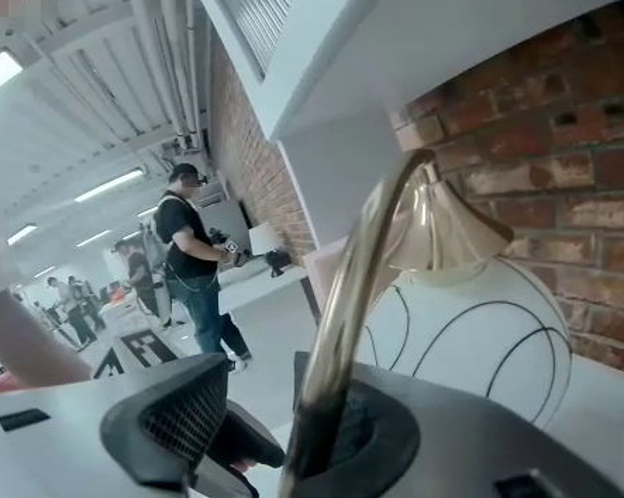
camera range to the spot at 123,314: 86.8 inches
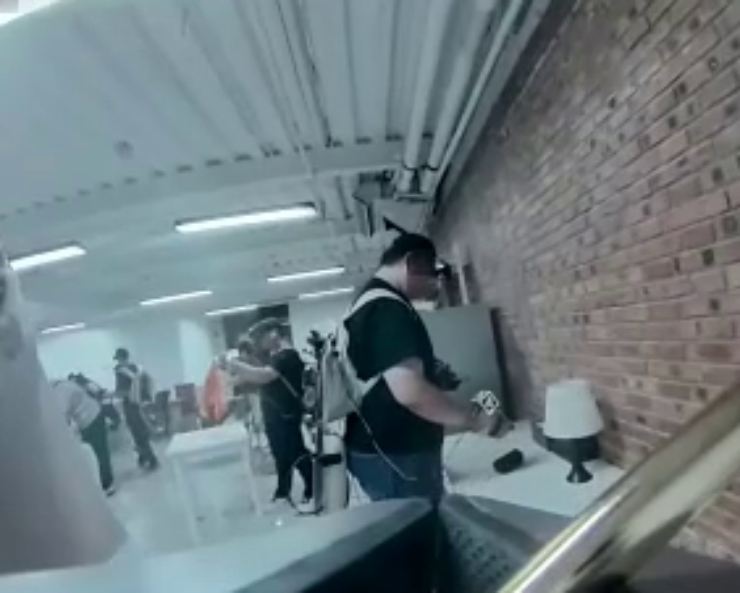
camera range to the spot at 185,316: 140.7 inches
